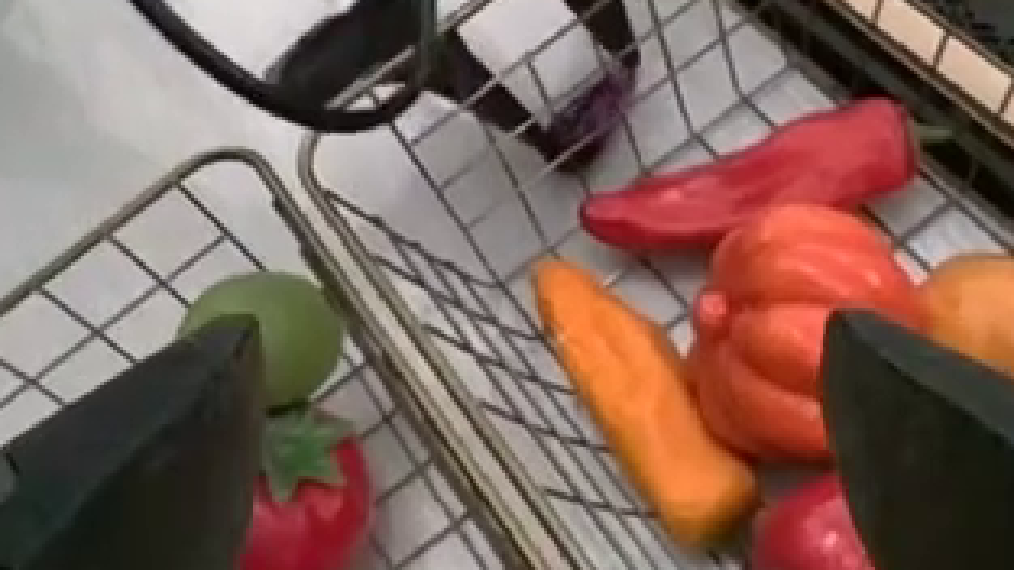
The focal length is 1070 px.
Does the carrot at <617, 354> fit in 8.4 cm of space side to side? Return a boolean.
=> True
What is the real-world size of the carrot at <617, 354> at its longest (centimeters)? Leave out the unit.
=> 11.6
From the camera, how far is the red pepper at <834, 160> (centimeters)? Leave out the unit.
=> 38.0
What's the depth to the carrot at <617, 354> (centimeters)? Leave out the unit.
=> 37.9
